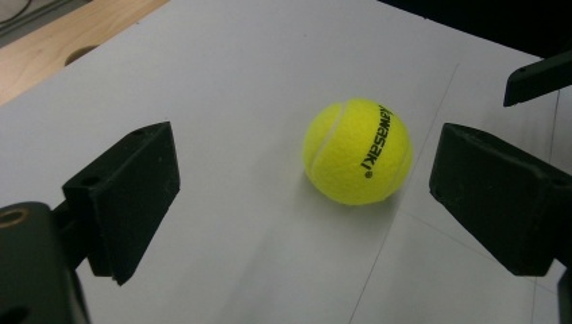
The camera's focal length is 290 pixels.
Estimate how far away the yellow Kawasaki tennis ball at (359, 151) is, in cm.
16.6
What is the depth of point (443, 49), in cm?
31.0
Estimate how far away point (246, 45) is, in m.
0.290
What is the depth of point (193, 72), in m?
0.263
